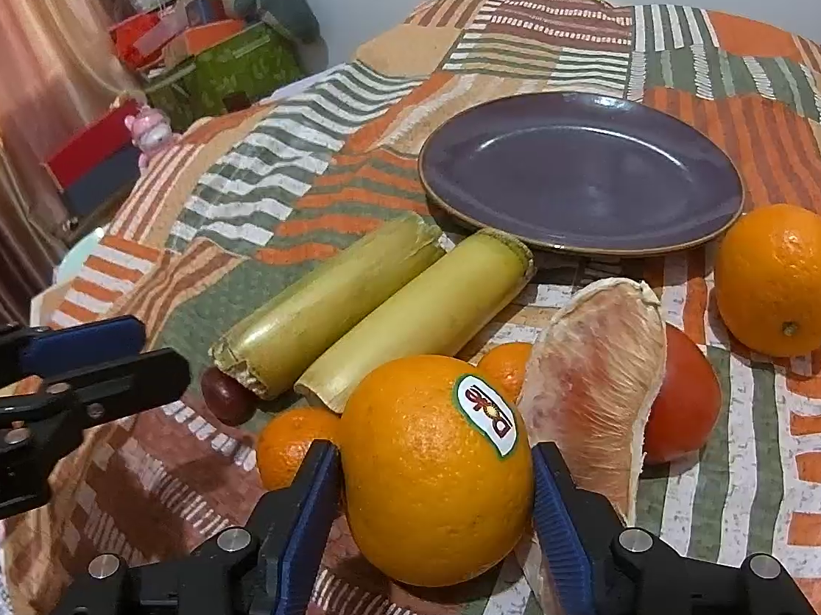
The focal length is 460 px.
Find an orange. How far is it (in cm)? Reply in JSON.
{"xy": [433, 444], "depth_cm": 9.9}
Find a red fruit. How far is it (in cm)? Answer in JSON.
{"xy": [686, 407], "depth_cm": 12.1}
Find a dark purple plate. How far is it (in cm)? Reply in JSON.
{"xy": [563, 172], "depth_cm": 24.8}
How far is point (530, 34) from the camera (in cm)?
43.8
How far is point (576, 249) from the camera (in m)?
0.184
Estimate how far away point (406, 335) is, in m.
0.168
